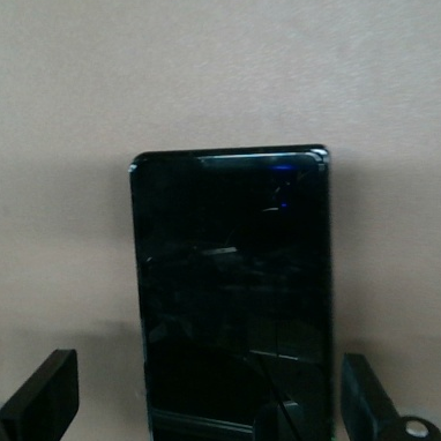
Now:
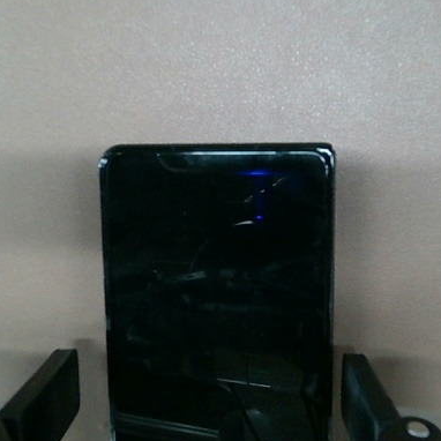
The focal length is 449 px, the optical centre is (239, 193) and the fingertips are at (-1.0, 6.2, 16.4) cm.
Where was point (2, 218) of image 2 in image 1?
[50, 218]
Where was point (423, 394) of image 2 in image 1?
[427, 378]
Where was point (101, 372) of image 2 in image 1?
[135, 348]
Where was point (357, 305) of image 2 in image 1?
[356, 285]
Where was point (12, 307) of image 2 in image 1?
[59, 293]
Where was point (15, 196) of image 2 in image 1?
[60, 199]
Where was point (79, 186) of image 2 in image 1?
[113, 188]
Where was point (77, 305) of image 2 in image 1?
[115, 290]
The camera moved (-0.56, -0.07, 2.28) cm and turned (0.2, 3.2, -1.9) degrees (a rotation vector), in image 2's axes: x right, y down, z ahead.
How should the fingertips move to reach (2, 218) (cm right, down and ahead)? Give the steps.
In image 1: (50, 218)
Lens distortion: small
With the camera's turn undone = (50, 218) rotated by (-0.2, -3.2, 1.9) degrees = (19, 213)
Disparity in x = 19 − 2 = 17 px
Pixels from centre = 19 − 239 = -220 px
Depth = (focal length × move right − pixels from centre × move ahead) ÷ disparity = (449 × (-0.56) − (-220) × 2.28) ÷ 17 = (-251.44 − (-501.6)) ÷ 17 = 250.16 ÷ 17 = 14.7 cm
Right of the camera = (x − centre x) × depth ÷ focal length = (2 − 239) × 14.7 ÷ 449 = -7.8 cm
Down from the camera = (y − centre y) × depth ÷ focal length = (218 − 193) × 14.7 ÷ 449 = 0.8 cm
From the fingertips = (right, down, depth) − fingertips = (-7.8, 0.8, 14.7) − (-1.0, 6.2, 16.4) = (-6.8, -5.4, -1.7) cm
Between the fingers? no
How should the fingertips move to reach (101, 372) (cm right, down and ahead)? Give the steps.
In image 1: (135, 348)
Lens distortion: small
With the camera's turn undone = (135, 348) rotated by (-0.2, -3.2, 1.9) degrees = (103, 348)
Disparity in y = 348 − 372 = -24 px
Pixels from centre = 348 − 193 = 155 px
Depth = (focal length × move down − pixels from centre × move ahead) ÷ disparity = (449 × (-0.07) − 155 × 2.28) ÷ (-24) = (-31.43 − 353.4) ÷ (-24) = -384.83 ÷ (-24) = 16.0 cm
Right of the camera = (x − centre x) × depth ÷ focal length = (101 − 239) × 16.0 ÷ 449 = -4.9 cm
Down from the camera = (y − centre y) × depth ÷ focal length = (372 − 193) × 16.0 ÷ 449 = 6.4 cm
From the fingertips = (right, down, depth) − fingertips = (-4.9, 6.4, 16.0) − (-1.0, 6.2, 16.4) = (-3.9, 0.2, -0.4) cm
Between the fingers? maybe
